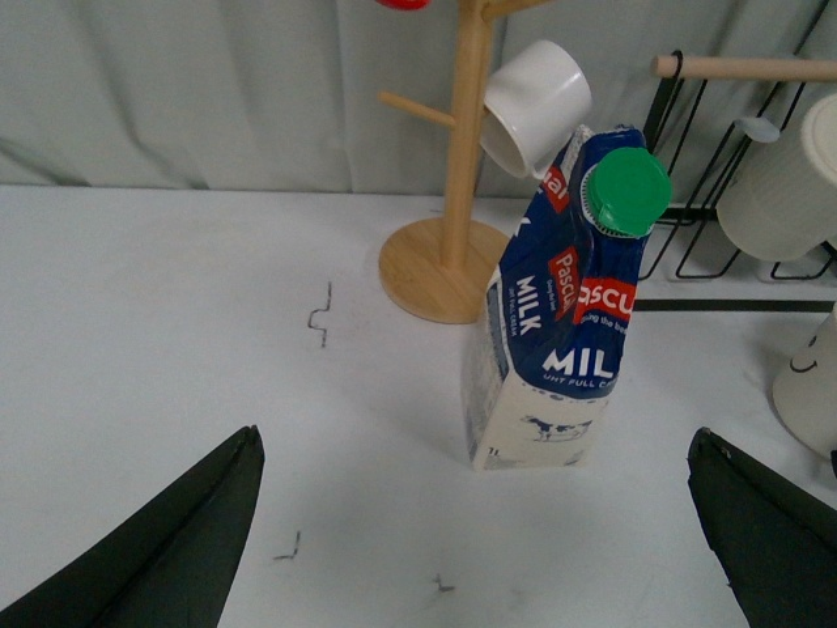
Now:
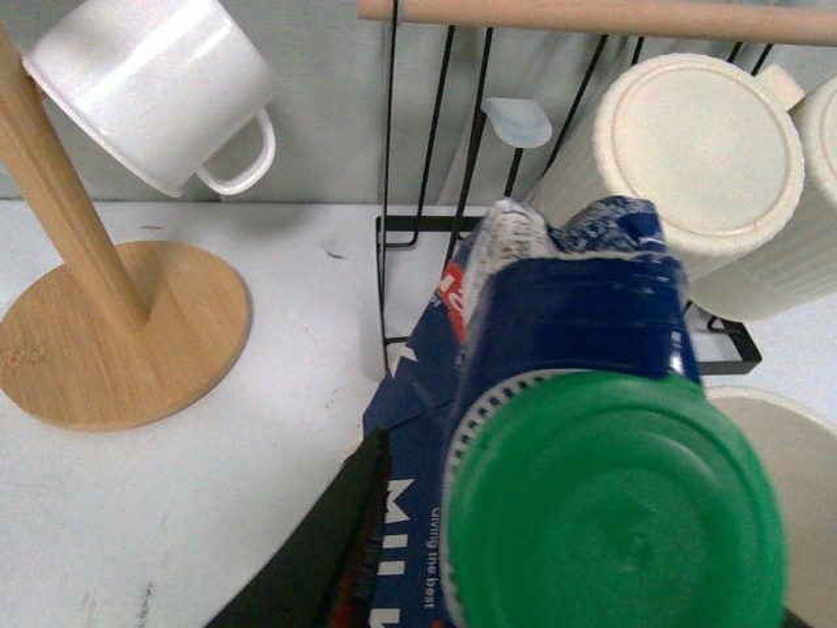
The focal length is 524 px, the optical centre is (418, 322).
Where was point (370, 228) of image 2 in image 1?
hidden
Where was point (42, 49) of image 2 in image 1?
[490, 94]
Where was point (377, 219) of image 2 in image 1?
hidden
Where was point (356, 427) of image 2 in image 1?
hidden
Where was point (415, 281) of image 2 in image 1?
hidden
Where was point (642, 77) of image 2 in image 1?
[829, 103]
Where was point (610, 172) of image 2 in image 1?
[812, 153]
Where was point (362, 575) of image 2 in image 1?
on the gripper
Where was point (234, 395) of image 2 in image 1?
hidden
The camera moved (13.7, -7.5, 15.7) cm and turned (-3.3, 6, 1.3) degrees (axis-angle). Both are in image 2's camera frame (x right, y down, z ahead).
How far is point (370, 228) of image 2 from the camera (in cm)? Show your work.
Same point in image 1: hidden, so can't triangulate
Estimated depth ≈ 36.1 cm
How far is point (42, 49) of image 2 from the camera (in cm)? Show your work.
Same point in image 1: (490, 94)
Lens distortion: small
Without the rotation = (490, 94) rotated by (3.3, -6, -1.3) degrees = (430, 58)
Parallax in x = 430 − 42 = 388 px
Pixels from centre = 430 − 418 = 12 px
Depth = (focal length × move right − pixels from centre × move ahead) / parallax = (524 × 13.7 − 12 × 15.7) / 388 = (7178.8 − 188.4) / 388 = 6990.4 / 388 = 18.0 cm
